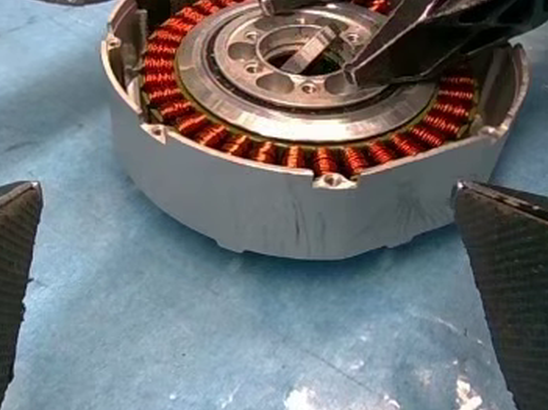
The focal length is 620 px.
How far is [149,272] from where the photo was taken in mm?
132

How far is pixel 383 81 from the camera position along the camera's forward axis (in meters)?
0.14

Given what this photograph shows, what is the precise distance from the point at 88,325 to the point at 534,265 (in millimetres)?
81

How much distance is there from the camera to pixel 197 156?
113 mm

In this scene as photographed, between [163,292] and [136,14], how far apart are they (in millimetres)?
73

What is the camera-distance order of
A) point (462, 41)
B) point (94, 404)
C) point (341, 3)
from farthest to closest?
1. point (341, 3)
2. point (462, 41)
3. point (94, 404)

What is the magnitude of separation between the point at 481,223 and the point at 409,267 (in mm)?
43

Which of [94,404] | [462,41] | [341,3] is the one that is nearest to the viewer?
[94,404]

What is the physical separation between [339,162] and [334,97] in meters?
0.02

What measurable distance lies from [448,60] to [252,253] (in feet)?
0.20

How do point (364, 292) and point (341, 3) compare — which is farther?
point (341, 3)

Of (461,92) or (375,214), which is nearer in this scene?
(375,214)

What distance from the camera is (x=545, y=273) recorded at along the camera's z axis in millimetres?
84

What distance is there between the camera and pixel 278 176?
11.0 cm

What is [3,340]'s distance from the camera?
8.6cm

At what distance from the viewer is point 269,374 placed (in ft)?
0.39

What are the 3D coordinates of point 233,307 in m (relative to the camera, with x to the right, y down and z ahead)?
(-0.009, 0.021, 0.128)

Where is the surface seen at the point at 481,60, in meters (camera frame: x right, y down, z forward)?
(0.049, -0.034, 0.149)

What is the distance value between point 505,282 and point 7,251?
0.07m

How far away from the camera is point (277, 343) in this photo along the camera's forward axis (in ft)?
0.41

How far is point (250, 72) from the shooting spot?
0.14 m

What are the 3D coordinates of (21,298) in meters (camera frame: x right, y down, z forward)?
(-0.039, 0.015, 0.092)

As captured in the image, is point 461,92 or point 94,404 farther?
point 461,92
